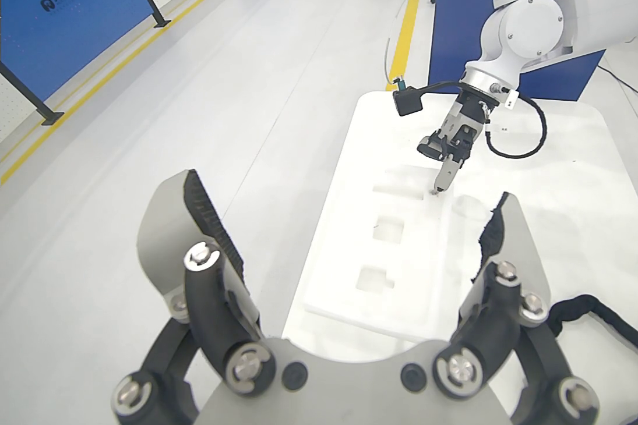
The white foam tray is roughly 20.3 centimetres across.
